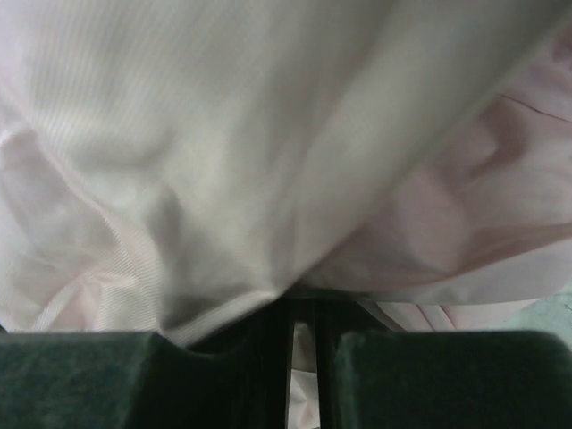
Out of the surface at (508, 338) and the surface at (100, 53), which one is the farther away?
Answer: the surface at (100, 53)
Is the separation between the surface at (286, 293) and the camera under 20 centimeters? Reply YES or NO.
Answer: YES
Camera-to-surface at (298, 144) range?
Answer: around 9.2 centimeters
